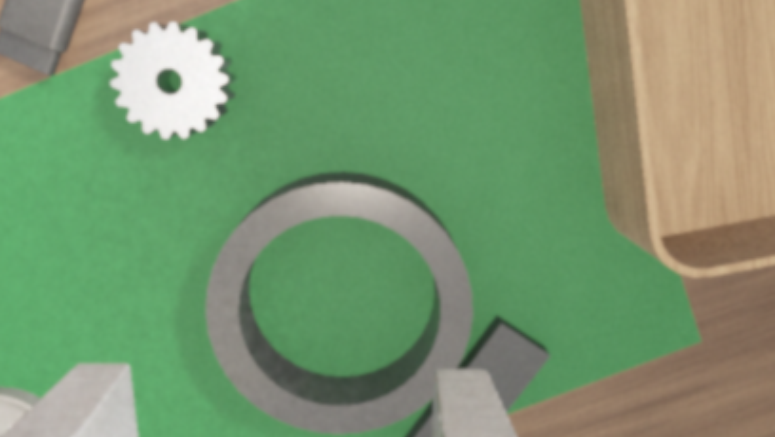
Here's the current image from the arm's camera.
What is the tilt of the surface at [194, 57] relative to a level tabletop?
0°.
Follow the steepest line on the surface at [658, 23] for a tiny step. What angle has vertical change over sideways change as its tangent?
0°.
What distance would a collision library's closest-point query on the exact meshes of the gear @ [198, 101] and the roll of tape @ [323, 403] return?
3 cm.
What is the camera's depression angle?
76°.
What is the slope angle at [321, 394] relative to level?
89°.
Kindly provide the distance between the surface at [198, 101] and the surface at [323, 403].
12 cm.
